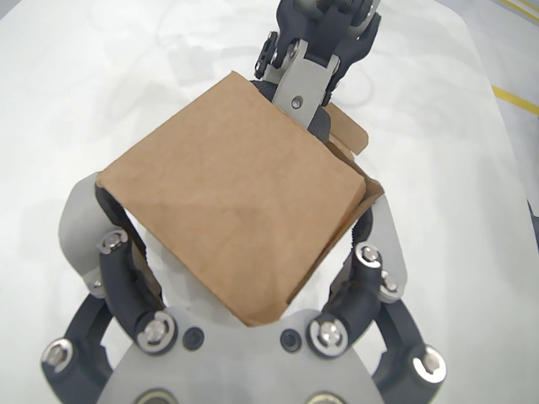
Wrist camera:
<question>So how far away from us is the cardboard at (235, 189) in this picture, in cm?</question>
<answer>Roughly 8.6 centimetres.</answer>
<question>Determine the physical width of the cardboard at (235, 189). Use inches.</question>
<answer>3.2 inches wide.</answer>
